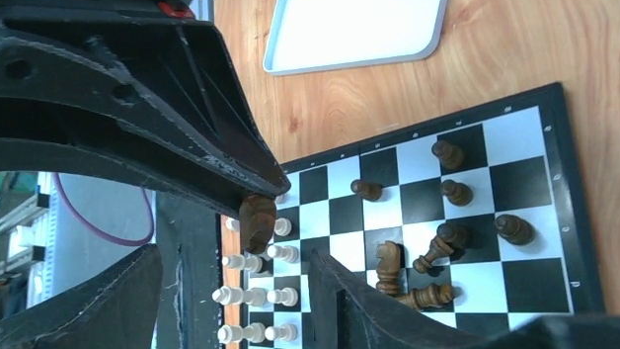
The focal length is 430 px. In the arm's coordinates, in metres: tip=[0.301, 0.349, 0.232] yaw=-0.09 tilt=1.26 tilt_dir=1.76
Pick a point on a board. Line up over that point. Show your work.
Board: pixel (517, 283)
Going straight down, the gripper lands at: (426, 287)
Error right in the image ≈ 0.052 m
Error up in the image ≈ 0.000 m
Image right, in the arm's axes = (cos(yaw), sin(yaw)) = (cos(-0.09), sin(-0.09)) = (0.996, -0.090)
Image up, in the arm's axes = (-sin(yaw), cos(yaw)) = (0.090, 0.996)
Move = error right × image right + error up × image up = 0.052 × (0.996, -0.090) + 0.000 × (0.090, 0.996) = (0.052, -0.005) m
Target = tip + move = (0.301, 0.349) + (0.052, -0.005) = (0.353, 0.344) m
Length of the move = √(0.052² + (-0.005)²) = 0.052 m
Already lined up (within 0.02 m)? 0.052 ≥ 0.02, so no
